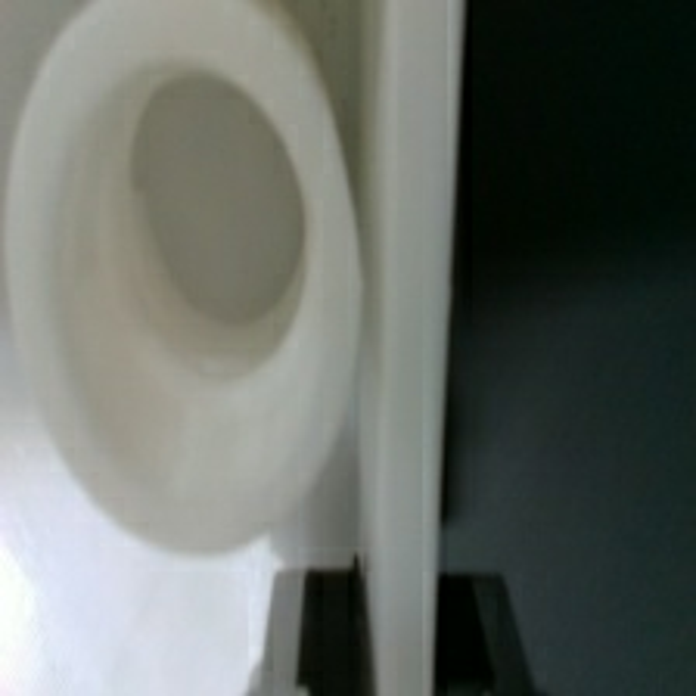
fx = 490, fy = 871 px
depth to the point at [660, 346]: 4.0 inches
